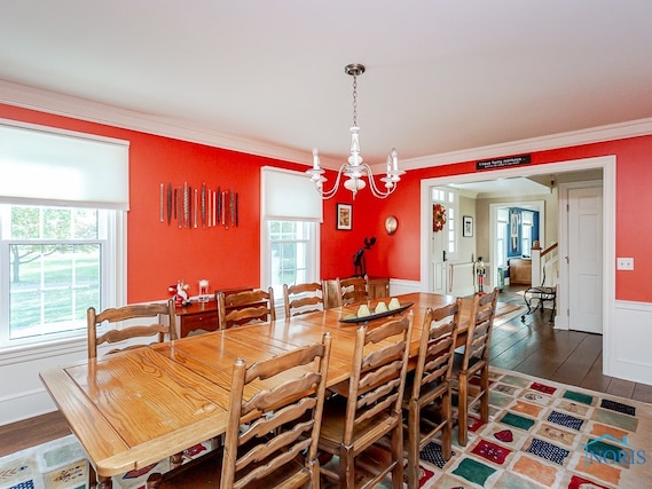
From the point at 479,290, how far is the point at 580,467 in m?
6.44

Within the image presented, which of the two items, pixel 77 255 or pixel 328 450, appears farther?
pixel 77 255

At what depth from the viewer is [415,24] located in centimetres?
187

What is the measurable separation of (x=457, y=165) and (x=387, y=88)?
239cm

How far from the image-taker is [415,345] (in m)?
1.98

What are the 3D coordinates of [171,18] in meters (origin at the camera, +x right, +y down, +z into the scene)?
(-0.79, -1.15, 1.88)

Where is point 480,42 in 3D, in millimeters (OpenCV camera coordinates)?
(885, -1151, 2033)

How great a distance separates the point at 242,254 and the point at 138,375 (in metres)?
2.58

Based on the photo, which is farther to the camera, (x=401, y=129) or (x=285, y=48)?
(x=401, y=129)

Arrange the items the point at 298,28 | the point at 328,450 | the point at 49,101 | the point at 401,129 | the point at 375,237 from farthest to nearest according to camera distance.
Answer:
the point at 375,237 > the point at 401,129 > the point at 49,101 > the point at 298,28 > the point at 328,450

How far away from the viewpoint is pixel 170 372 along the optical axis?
165 centimetres

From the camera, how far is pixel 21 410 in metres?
2.84

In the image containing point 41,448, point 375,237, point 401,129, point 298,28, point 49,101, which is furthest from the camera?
point 375,237

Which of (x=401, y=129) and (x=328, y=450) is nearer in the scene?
(x=328, y=450)

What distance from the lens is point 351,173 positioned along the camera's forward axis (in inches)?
98.8

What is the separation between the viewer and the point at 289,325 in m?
2.48

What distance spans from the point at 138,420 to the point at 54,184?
249cm

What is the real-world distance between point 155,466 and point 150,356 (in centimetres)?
92

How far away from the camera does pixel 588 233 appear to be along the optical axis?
5.15 metres

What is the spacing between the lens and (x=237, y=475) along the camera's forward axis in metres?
1.37

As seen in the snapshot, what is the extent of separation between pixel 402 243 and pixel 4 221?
172 inches

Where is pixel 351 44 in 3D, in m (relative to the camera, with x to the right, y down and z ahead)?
(0.15, -1.15, 2.07)

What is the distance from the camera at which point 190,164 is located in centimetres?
373
